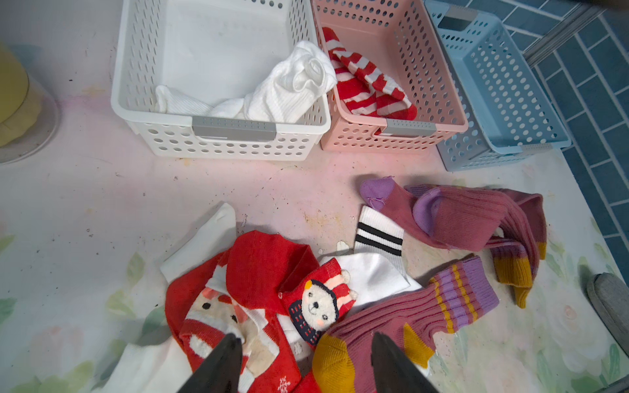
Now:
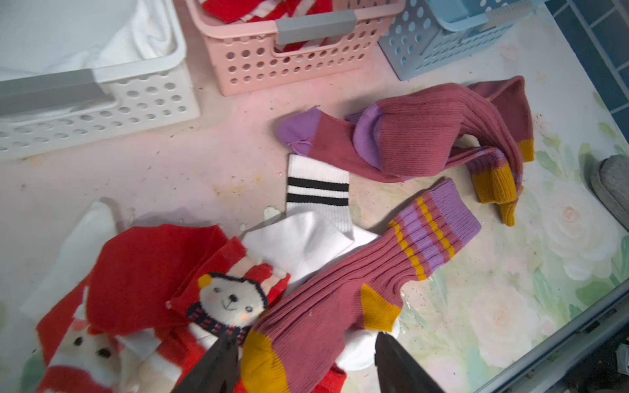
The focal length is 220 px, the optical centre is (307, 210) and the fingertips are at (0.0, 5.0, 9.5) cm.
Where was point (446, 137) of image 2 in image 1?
[490, 227]
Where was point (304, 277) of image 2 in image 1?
[365, 304]
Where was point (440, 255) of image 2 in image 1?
[466, 316]
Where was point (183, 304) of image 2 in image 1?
[291, 298]
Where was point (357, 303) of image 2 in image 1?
[400, 338]
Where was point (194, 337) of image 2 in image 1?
[282, 328]
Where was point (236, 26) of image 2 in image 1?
[362, 117]
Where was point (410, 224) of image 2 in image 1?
[445, 284]
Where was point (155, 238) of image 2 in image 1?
[271, 242]
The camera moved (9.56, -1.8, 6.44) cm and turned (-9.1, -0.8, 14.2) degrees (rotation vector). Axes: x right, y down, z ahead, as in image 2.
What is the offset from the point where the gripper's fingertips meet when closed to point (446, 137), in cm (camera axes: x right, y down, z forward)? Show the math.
Match in image 1: (490, 227)
Lens distortion: small
Corrected for the turn = (490, 227) rotated by (9.1, 0.8, -14.2) degrees = (493, 145)
Parallax in x = 493 - 446 = 47 px
Pixels from centre = 493 - 307 = 186 px
Depth = (focal length × move right - pixels from centre × move ahead) / parallax = (220 × 9.56 - 186 × 6.44) / 47 = (2103.2 - 1197.84) / 47 = 905.36 / 47 = 19.3 cm
Right of the camera ≈ 12.2 cm
Down from the camera ≈ -6.1 cm
From the fingertips = (right, down, depth) - fingertips = (12.2, -6.1, 19.3) - (0.0, 5.0, 9.5) = (12.2, -11.1, 9.8) cm
Is that point where the fingertips would close? no
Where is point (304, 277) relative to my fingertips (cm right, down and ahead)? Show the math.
Match in image 1: (365, 304)
Lens distortion: small
Corrected for the turn = (365, 304) rotated by (9.1, 0.8, -14.2) degrees = (382, 249)
Parallax in x = 382 - 304 = 78 px
Pixels from centre = 382 - 307 = 75 px
Depth = (focal length × move right - pixels from centre × move ahead) / parallax = (220 × 9.56 - 75 × 6.44) / 78 = (2103.2 - 483) / 78 = 1620.2 / 78 = 20.8 cm
Right of the camera ≈ -0.2 cm
Down from the camera ≈ 5.9 cm
From the fingertips = (right, down, depth) - fingertips = (-0.2, 5.9, 20.8) - (0.0, 5.0, 9.5) = (-0.2, 0.9, 11.3) cm
Is that point where the fingertips would close? no
